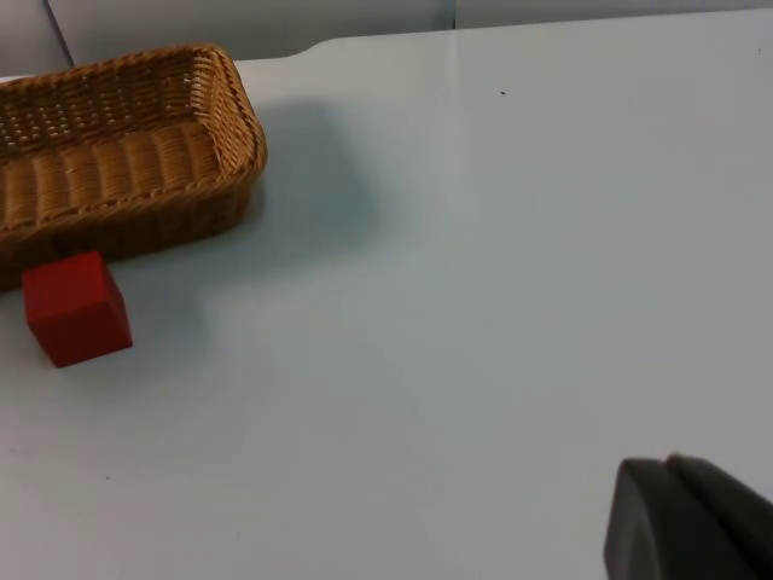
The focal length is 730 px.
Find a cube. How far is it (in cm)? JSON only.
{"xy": [79, 308], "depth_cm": 45.8}
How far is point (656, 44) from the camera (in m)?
0.708
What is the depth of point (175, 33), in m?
0.772
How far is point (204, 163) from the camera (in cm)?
62.1
